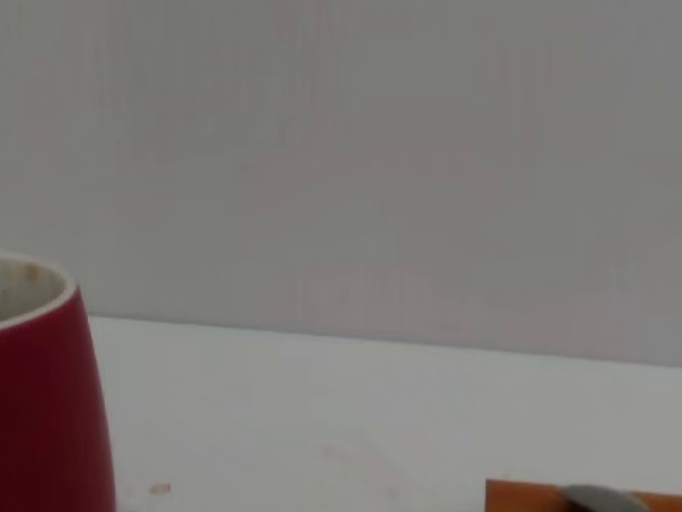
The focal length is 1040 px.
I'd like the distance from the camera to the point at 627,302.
It's about 44.4 centimeters away.
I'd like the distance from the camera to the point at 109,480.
It's about 26.1 centimeters away.
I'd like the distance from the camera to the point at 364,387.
It's about 42.2 centimeters away.
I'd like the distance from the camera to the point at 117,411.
It's about 39.5 centimeters away.
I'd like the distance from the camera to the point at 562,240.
It's about 44.0 centimeters away.
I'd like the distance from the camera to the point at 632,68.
It's about 41.2 centimeters away.
